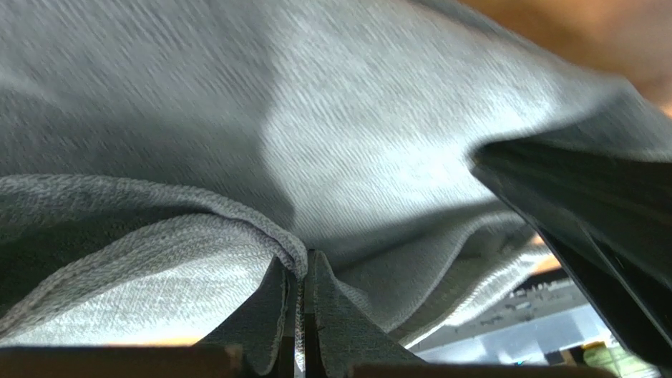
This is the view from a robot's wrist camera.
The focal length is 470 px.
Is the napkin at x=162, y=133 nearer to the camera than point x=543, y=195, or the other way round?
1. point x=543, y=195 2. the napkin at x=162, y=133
2.
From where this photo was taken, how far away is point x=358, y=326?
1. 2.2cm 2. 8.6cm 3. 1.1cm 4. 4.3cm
2.
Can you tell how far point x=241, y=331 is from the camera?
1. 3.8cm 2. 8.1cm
2.
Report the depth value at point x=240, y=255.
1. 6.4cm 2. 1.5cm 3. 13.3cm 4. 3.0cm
3.
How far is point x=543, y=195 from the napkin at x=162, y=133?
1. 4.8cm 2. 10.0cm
2.
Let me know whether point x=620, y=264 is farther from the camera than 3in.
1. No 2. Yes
2.
